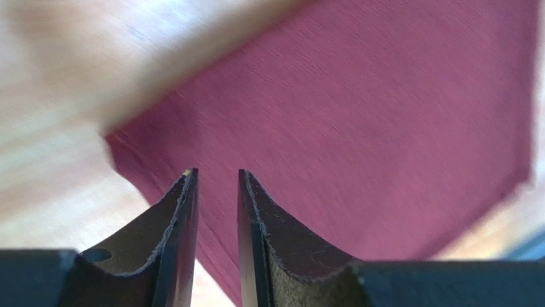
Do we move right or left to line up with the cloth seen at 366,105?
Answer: Right.
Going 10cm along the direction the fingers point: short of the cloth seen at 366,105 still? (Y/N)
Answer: N.
